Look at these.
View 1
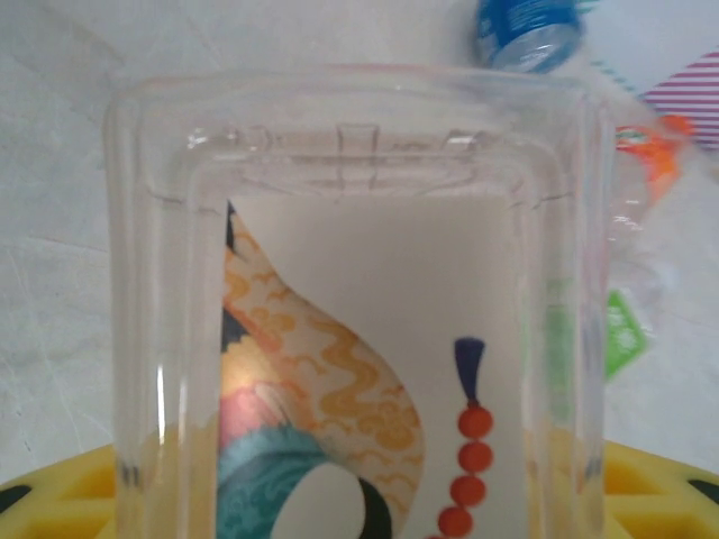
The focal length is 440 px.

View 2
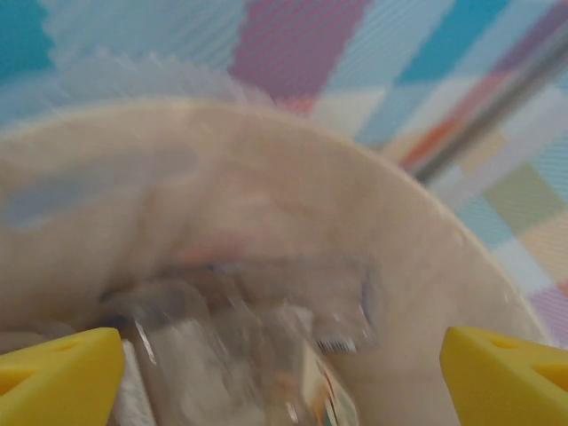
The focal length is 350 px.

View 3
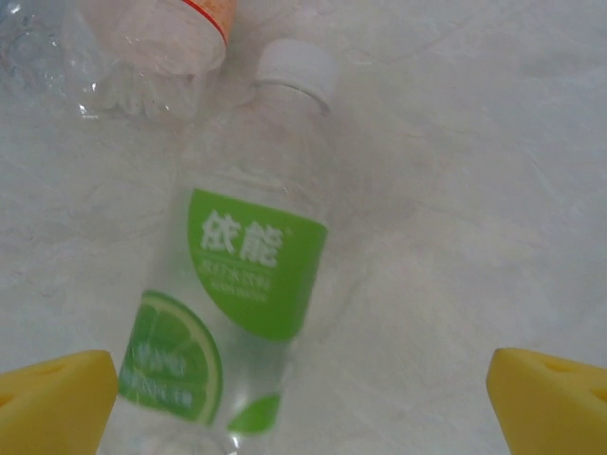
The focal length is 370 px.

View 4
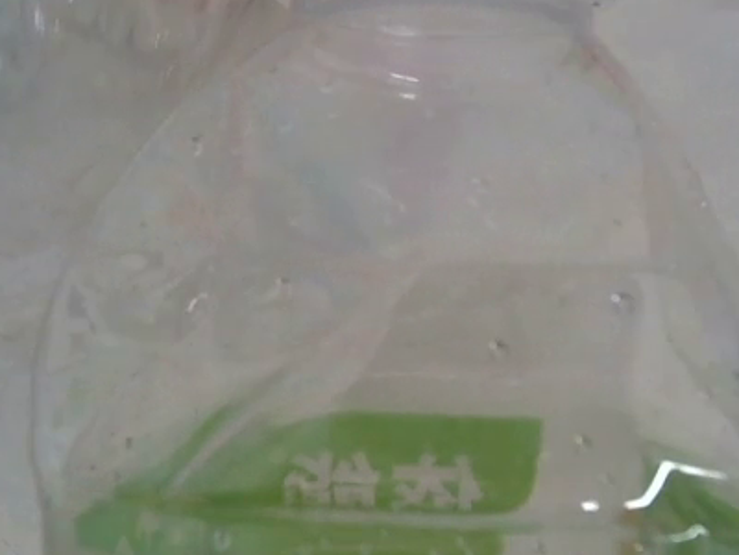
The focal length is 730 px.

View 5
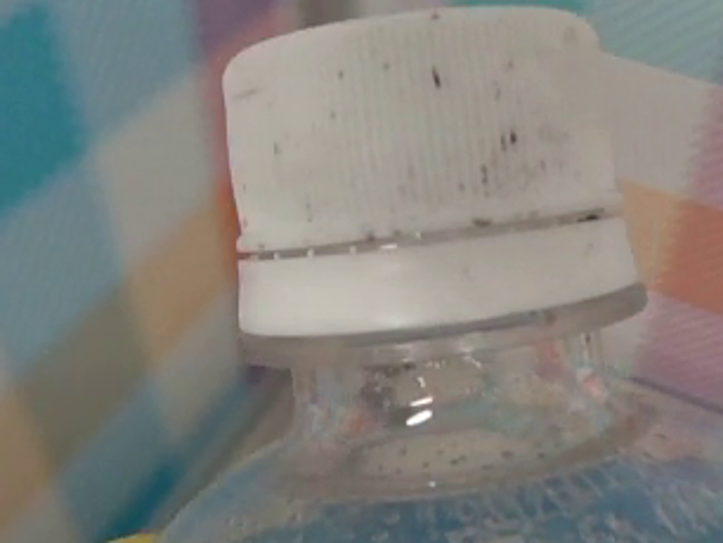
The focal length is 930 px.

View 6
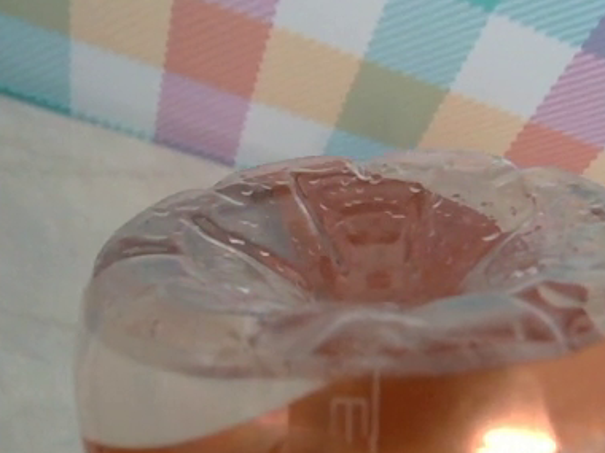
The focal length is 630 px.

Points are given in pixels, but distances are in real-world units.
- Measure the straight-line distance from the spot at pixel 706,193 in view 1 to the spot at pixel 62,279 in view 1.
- 18.8 inches
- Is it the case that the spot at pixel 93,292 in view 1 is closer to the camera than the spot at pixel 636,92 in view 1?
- Yes
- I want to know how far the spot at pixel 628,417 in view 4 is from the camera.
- 8.5 inches
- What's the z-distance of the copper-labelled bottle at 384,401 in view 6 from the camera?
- 1.9 inches
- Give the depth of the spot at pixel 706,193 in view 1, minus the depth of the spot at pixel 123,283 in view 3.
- 7.6 inches
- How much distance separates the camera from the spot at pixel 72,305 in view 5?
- 20.2 inches
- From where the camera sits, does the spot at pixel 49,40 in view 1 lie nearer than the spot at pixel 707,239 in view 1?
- Yes
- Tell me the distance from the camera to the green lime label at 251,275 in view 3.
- 4.6 inches
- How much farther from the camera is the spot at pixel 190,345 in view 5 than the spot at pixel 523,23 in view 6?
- 4.1 inches
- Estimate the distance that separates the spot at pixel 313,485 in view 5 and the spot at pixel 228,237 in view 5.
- 22.2 inches
